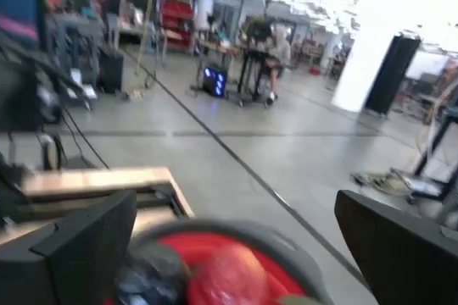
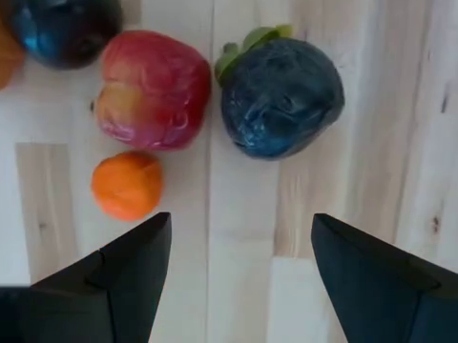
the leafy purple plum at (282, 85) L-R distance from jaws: 0.020 meters to the right
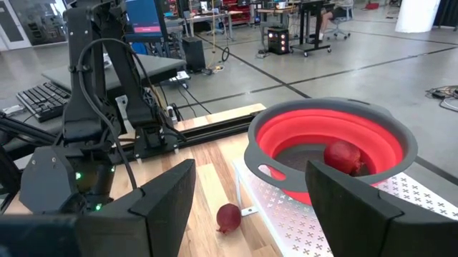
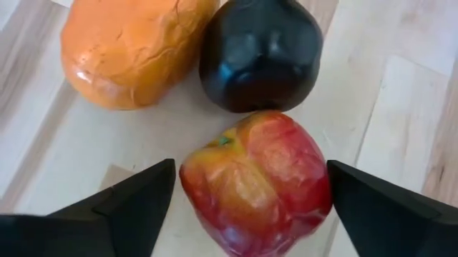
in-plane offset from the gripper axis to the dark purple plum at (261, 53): 0.002 meters to the right; 0.052 meters up
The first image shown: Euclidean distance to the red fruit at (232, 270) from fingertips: 0.109 meters
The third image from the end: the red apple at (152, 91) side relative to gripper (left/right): left
